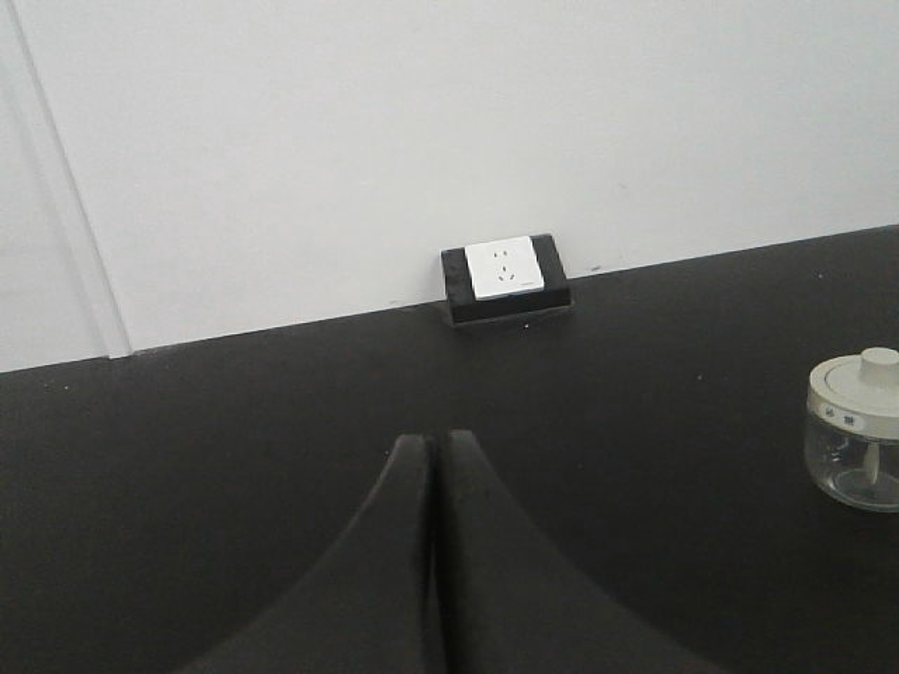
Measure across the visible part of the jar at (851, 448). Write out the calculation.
Actual size ≈ 9.6 cm
Opposite edges: (851, 355), (851, 504)
Size in the image = 504 − 355 = 149 px
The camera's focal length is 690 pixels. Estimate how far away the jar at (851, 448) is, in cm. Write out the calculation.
Distance from the camera = focal length × actual size ÷ size in the image = 690 × 9.6 ÷ 149 = 44.5 cm
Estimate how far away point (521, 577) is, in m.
0.07
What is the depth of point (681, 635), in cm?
37.9
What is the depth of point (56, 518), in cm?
57.3
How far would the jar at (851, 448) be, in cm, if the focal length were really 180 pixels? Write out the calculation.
Distance from the camera = focal length × actual size ÷ size in the image = 180 × 9.6 ÷ 149 = 11.6 cm
